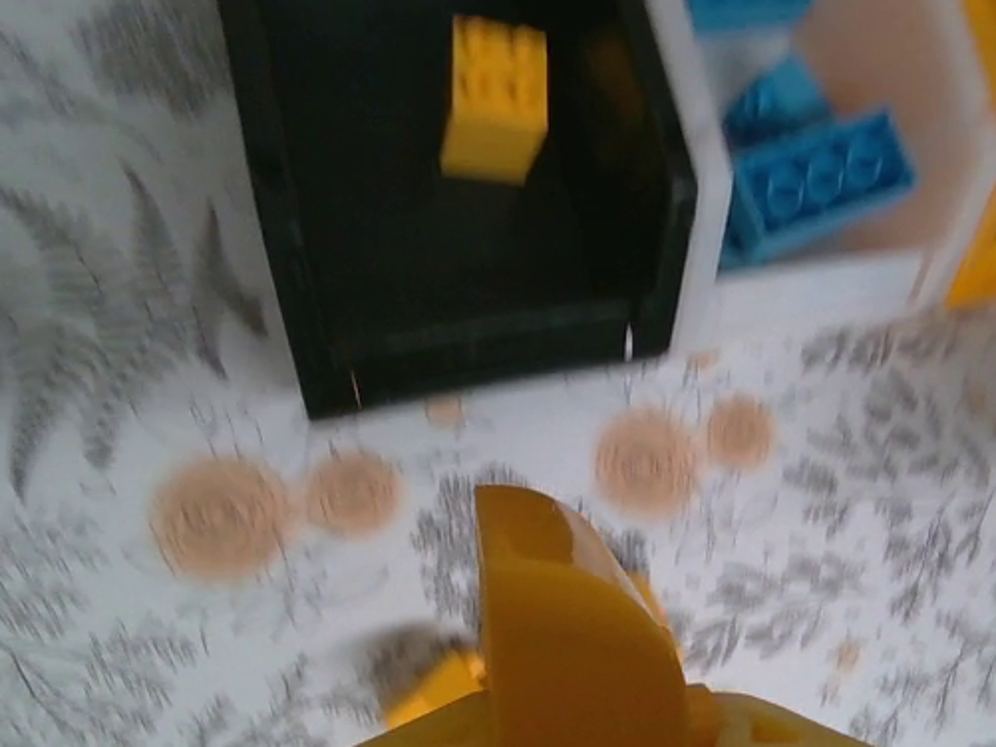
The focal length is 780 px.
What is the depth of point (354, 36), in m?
0.281
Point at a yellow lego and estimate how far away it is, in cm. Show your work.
Location: (496, 130)
Opposite edges: (490, 179), (505, 26)
Size in the image = sqrt((505 - 490)**2 + (179 - 26)**2) = 154 px
Real size ~ 5.2 cm
Distance = focal length * real size / size in the image = 780 * 5.2 / 154 = 26.3 cm
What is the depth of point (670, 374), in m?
0.302
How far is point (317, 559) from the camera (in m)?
0.253
